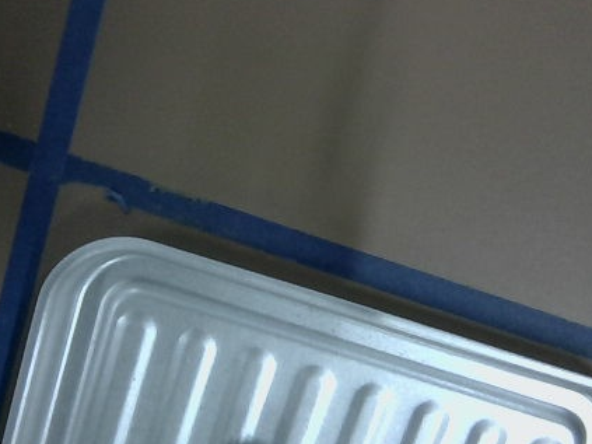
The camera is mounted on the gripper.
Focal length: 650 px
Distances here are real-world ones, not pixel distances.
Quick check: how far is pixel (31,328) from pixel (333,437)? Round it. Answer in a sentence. The segment joining pixel (31,328) and pixel (333,437) has a length of 10 centimeters.
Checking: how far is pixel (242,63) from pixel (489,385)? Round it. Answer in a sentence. In the real scene, pixel (242,63) and pixel (489,385) are separated by 13 centimeters, point to point.
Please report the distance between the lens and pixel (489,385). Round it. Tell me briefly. Along the camera's viewing axis, pixel (489,385) is 21 centimeters out.
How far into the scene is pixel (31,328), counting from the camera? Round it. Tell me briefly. Pixel (31,328) lies at roughly 20 centimeters from the camera.
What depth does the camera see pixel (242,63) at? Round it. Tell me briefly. Judging by eye, pixel (242,63) is 20 centimeters from the camera.
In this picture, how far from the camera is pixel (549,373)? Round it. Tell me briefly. The distance between the lens and pixel (549,373) is 20 centimeters.
